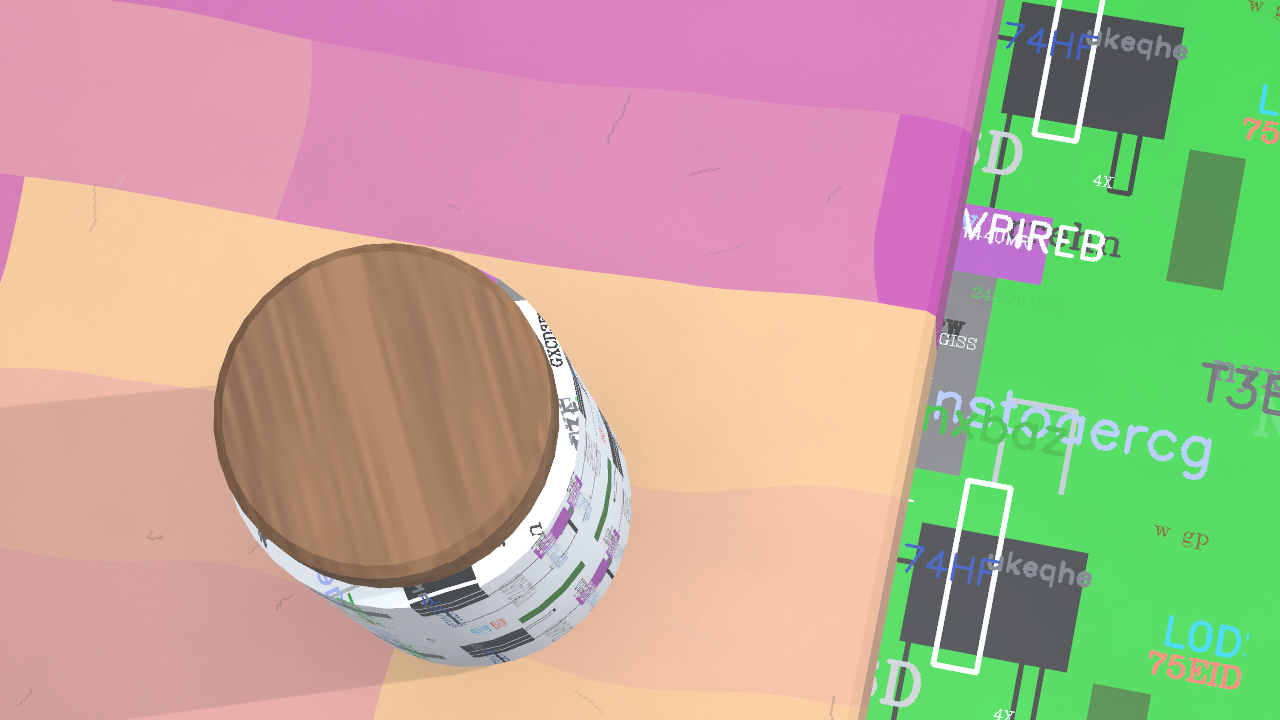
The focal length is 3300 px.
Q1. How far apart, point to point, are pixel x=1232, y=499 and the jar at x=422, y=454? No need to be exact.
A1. ~1086 millimetres

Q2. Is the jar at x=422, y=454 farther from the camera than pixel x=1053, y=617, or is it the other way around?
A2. pixel x=1053, y=617

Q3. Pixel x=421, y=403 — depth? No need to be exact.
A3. It's 580 millimetres away.

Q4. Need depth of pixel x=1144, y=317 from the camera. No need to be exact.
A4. About 1636 millimetres from the camera.

